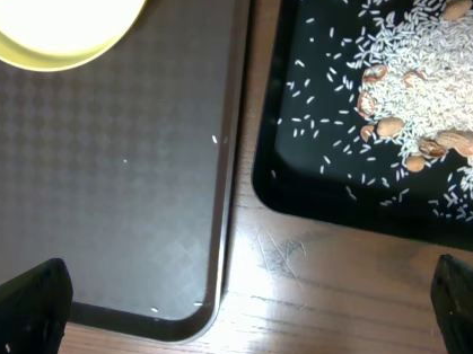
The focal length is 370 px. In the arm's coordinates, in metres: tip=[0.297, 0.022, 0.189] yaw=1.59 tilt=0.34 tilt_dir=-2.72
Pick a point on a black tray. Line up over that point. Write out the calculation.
Black tray: at (306, 194)
Going straight down, the gripper lands at: (279, 169)
Error right in the image ≈ 0.022 m
Error up in the image ≈ -0.018 m
Image right, in the arm's axes = (cos(yaw), sin(yaw)) = (cos(1.59), sin(1.59)) = (-0.019, 1.000)
Image up, in the arm's axes = (-sin(yaw), cos(yaw)) = (-1.000, -0.019)
Move = error right × image right + error up × image up = 0.022 × (-0.019, 1.000) + (-0.018) × (-1.000, -0.019) = (0.018, 0.022) m
Goal = tip + move = (0.297, 0.022) + (0.018, 0.022) = (0.315, 0.044) m
Distance to move = √(0.018² + 0.022²) = 0.028 m
Lined up already (within 0.02 m)? 0.028 ≥ 0.02, so no
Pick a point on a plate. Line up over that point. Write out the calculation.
Plate: at (45, 26)
Going straight down, the gripper lands at: (279, 169)
Error right in the image ≈ -0.194 m
Error up in the image ≈ 0.116 m
Image right, in the arm's axes = (cos(yaw), sin(yaw)) = (cos(1.59), sin(1.59)) = (-0.019, 1.000)
Image up, in the arm's axes = (-sin(yaw), cos(yaw)) = (-1.000, -0.019)
Move = error right × image right + error up × image up = -0.194 × (-0.019, 1.000) + 0.116 × (-1.000, -0.019) = (-0.112, -0.196) m
Goal = tip + move = (0.297, 0.022) + (-0.112, -0.196) = (0.185, -0.174) m
Distance to move = √((-0.112)² + (-0.196)²) = 0.226 m
Lined up already (within 0.02 m)? 0.226 ≥ 0.02, so no
